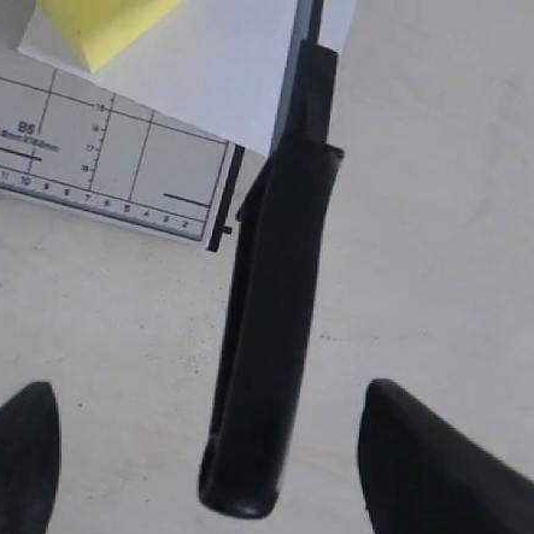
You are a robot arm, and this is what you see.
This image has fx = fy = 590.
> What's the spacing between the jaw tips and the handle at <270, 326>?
0.031 m.
